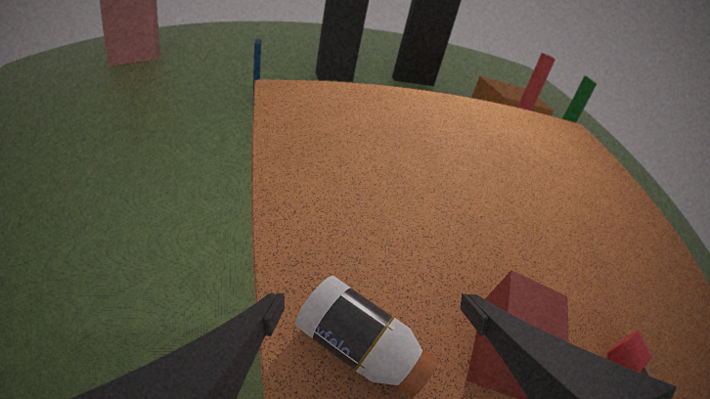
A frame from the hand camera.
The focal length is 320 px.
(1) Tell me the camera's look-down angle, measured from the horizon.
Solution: 42 degrees
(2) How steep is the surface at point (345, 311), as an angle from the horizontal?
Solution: 9 degrees
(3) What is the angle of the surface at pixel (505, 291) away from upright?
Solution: 1 degree
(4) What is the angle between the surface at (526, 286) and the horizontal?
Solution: 0 degrees
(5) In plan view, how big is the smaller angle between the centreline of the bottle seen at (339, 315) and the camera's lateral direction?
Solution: 34 degrees
